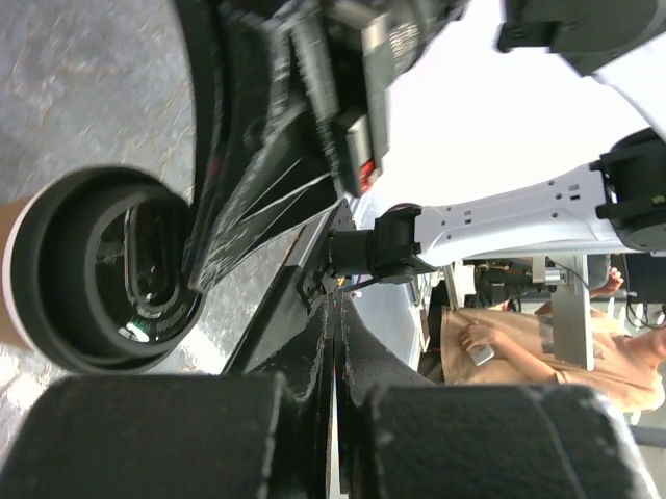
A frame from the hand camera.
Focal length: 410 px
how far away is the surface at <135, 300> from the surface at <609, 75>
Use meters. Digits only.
0.246
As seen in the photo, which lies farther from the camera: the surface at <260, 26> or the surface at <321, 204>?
surface at <321, 204>
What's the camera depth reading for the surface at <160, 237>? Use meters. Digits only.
0.175
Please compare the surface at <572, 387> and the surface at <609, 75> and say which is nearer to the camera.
surface at <572, 387>
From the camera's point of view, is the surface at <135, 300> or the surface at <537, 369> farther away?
surface at <537, 369>
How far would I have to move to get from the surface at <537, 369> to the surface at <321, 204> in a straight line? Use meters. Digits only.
1.250
